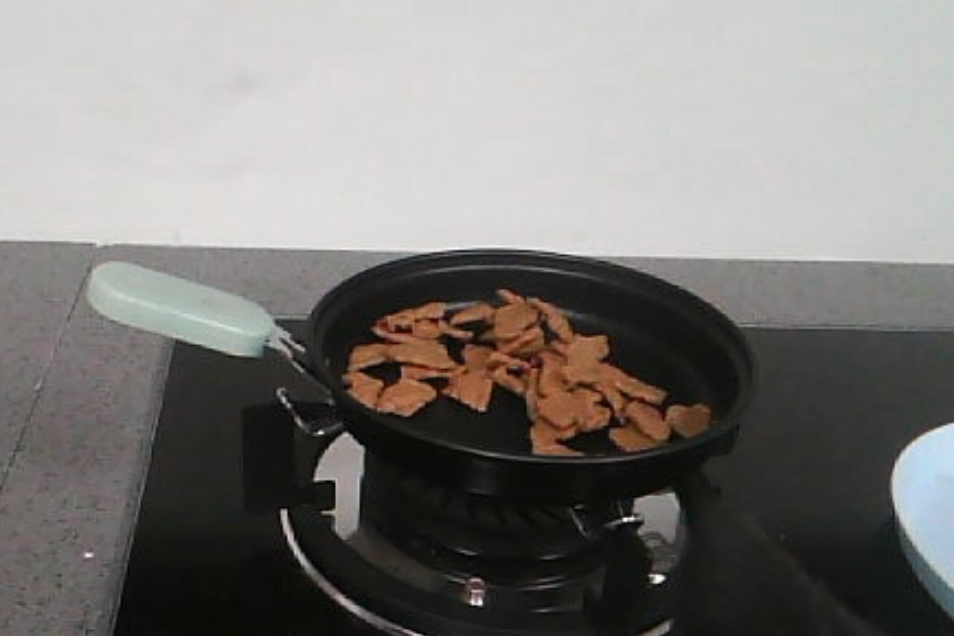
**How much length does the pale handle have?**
I make the pale handle about 0.069 m.

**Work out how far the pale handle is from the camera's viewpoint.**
Roughly 0.365 m.

